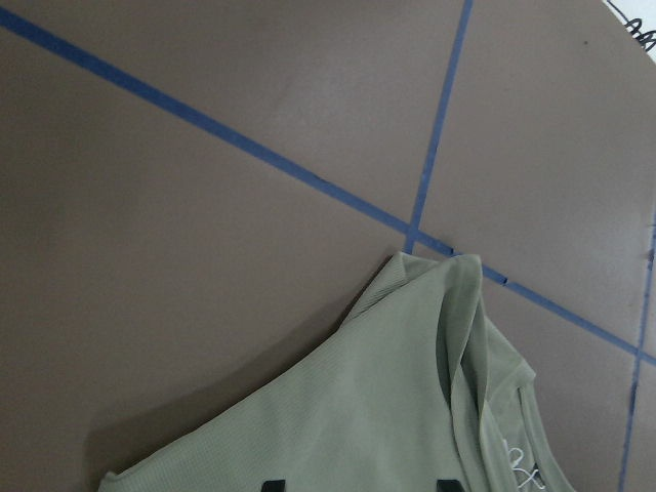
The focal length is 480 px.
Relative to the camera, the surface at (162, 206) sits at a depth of 29.0 cm.
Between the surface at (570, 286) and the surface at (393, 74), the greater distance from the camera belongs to the surface at (570, 286).
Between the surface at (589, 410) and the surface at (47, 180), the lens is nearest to the surface at (47, 180).
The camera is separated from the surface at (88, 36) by 27.3 cm.
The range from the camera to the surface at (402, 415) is 38.3 cm.
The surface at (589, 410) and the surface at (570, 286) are 14.2 cm apart.
